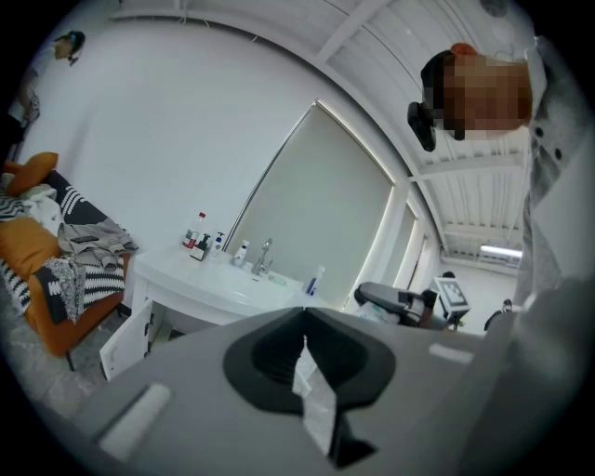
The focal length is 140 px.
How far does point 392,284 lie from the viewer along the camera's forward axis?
2.039m

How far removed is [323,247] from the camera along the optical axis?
1.348m

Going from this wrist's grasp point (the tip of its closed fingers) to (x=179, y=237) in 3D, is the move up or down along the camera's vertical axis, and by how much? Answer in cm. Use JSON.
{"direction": "up", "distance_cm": 5.6}

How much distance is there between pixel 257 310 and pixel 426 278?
3.500 m

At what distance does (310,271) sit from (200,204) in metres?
1.045

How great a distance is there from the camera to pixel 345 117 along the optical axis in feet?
3.942

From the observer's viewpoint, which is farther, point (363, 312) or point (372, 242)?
point (372, 242)

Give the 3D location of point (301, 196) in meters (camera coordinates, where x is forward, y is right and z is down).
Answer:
(1.193, 0.021, -0.361)

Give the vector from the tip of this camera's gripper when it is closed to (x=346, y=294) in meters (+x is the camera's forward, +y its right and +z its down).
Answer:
(1.477, 0.560, 0.629)

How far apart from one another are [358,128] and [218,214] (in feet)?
5.424

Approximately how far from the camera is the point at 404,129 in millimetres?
1195

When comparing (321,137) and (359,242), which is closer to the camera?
(321,137)

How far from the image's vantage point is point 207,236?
652 mm

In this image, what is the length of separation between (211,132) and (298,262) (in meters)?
1.207

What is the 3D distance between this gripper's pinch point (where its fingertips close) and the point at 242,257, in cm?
78.5

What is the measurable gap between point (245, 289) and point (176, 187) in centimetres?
73.9

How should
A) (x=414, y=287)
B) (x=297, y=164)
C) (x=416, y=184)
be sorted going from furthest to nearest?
1. (x=414, y=287)
2. (x=416, y=184)
3. (x=297, y=164)

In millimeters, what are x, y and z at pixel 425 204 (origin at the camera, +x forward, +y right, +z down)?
(1977, 2250, -608)

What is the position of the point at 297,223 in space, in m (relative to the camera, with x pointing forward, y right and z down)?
(1.204, -0.020, -0.125)

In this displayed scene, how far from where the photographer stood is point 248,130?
794 mm

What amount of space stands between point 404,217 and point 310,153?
1.870 meters

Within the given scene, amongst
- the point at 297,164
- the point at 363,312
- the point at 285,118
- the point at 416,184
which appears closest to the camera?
the point at 363,312

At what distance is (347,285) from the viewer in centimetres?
156.9

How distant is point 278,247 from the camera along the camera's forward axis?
1159 mm

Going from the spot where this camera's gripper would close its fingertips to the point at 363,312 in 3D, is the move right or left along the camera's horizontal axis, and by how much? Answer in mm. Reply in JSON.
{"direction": "right", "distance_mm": 86}

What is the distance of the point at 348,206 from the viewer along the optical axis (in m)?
1.421

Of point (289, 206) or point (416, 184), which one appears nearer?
point (289, 206)
